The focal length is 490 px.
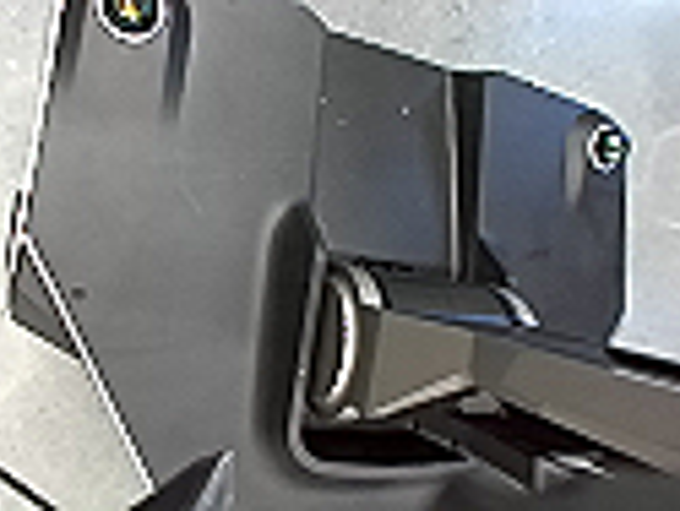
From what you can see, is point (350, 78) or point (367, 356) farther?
point (350, 78)

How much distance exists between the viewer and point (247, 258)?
40.6cm

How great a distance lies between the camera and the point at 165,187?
38.9 cm

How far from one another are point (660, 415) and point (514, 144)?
0.39 m

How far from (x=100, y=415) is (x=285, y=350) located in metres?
0.42

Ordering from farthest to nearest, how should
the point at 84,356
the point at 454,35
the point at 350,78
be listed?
the point at 454,35, the point at 350,78, the point at 84,356

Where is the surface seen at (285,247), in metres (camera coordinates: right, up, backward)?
(-0.046, 0.007, -0.412)

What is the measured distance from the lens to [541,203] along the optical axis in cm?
56.8

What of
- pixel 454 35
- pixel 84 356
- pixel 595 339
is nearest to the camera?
pixel 84 356

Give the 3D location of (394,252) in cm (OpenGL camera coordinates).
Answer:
(5.5, 0.3, -51.8)

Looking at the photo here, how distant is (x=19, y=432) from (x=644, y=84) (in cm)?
129.3

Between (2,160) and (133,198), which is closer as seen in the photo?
(133,198)

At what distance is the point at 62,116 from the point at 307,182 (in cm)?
20.2

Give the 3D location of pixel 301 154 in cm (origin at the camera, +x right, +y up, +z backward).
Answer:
(-3.4, 9.0, -43.8)

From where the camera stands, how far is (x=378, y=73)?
0.54 metres

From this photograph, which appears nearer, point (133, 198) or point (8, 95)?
point (133, 198)

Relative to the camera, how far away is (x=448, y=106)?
57.8 cm

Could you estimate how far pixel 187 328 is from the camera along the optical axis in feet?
1.25

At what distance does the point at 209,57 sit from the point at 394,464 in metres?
0.38

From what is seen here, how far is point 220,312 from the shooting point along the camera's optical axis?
1.289 ft

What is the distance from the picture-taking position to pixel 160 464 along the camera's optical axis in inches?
14.43

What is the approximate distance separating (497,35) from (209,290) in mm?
775

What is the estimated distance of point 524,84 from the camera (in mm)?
575
